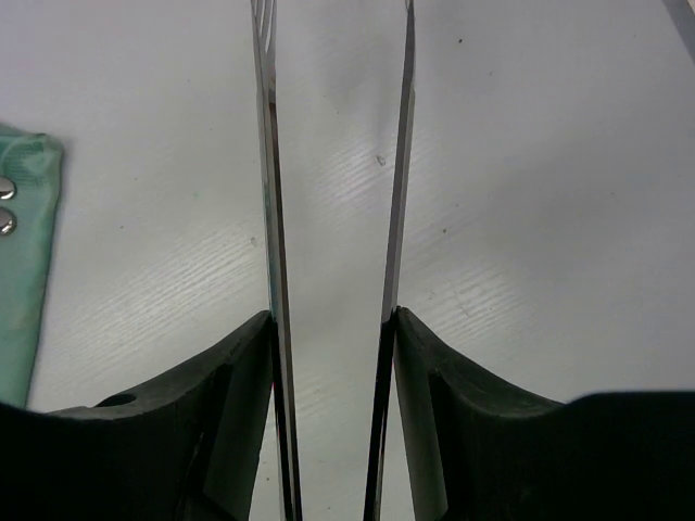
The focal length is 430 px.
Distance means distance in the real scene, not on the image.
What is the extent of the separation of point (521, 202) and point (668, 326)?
4.75 inches

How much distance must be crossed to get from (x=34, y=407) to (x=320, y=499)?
7.48 inches

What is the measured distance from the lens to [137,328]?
264 mm

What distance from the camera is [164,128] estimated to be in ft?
0.845

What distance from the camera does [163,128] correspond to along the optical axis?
0.845ft

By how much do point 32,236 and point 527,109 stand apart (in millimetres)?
308

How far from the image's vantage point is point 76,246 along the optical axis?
0.857 ft

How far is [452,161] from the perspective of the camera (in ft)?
0.846

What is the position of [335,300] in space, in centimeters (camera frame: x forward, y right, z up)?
(26.3, -0.9, -2.2)

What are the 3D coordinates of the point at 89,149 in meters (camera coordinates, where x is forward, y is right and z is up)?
(0.258, -0.158, 0.070)

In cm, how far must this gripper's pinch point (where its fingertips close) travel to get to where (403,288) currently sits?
12.0

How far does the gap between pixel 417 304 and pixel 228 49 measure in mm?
191

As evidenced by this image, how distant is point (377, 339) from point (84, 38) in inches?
9.97

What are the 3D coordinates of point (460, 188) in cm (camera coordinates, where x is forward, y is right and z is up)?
(25.9, 6.7, 4.5)

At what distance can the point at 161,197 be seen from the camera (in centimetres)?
26.0

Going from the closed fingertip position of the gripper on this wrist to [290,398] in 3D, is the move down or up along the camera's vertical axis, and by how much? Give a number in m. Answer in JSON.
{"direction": "down", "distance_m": 0.065}

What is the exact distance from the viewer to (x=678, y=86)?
25.5 cm

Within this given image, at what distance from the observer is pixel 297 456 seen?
0.269 metres

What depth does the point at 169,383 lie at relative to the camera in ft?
0.279

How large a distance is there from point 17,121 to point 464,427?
31.3cm

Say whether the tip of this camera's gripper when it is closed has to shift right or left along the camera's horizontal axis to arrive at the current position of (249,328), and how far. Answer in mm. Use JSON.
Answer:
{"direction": "left", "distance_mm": 24}

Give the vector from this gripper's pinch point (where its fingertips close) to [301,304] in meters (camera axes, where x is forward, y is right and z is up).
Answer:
(0.114, -0.024, -0.006)
